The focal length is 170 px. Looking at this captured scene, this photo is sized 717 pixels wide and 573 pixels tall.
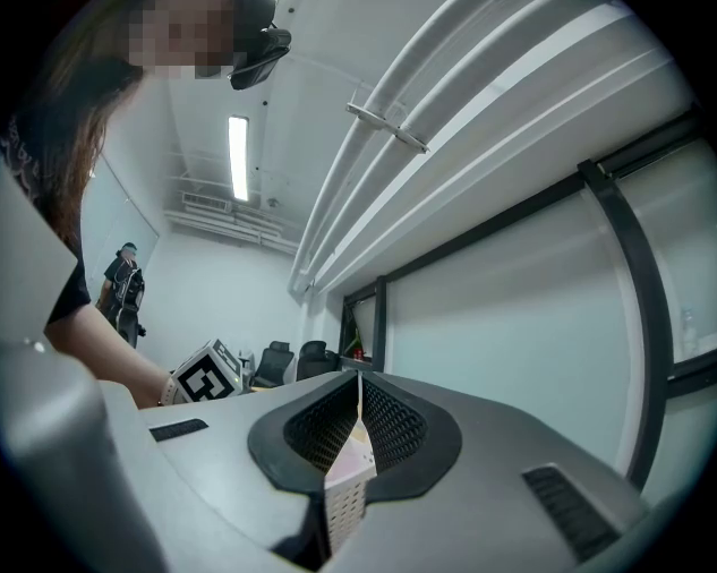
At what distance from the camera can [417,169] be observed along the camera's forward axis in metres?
0.821

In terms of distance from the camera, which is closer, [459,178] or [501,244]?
[459,178]

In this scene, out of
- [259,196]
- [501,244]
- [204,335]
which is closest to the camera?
[501,244]

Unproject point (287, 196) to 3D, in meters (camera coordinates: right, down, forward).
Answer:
(-1.229, -1.551, 2.618)

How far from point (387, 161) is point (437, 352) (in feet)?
3.891

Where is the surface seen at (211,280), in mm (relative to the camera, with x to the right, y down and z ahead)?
(-2631, -113, 2501)

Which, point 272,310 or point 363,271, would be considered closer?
point 363,271

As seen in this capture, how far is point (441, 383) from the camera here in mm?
929

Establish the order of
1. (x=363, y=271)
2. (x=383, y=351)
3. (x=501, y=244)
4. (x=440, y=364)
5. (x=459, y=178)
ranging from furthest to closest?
(x=363, y=271), (x=383, y=351), (x=440, y=364), (x=501, y=244), (x=459, y=178)

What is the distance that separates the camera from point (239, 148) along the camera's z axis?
1311mm

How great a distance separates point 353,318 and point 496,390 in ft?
6.278

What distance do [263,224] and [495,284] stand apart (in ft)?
11.502

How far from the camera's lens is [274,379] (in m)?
2.056

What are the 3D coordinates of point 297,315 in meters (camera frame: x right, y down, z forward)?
(-1.165, 0.551, 3.124)

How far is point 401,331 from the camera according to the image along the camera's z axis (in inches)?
54.80

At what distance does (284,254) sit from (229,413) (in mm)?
3689

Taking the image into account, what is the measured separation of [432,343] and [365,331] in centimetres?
115.9

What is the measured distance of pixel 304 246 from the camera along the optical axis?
168.5 centimetres

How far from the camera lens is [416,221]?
96.2 cm

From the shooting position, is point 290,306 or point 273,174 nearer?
point 273,174

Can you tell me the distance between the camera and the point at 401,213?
115.3 cm

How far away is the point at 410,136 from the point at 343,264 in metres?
1.523

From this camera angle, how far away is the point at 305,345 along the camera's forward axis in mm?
1282
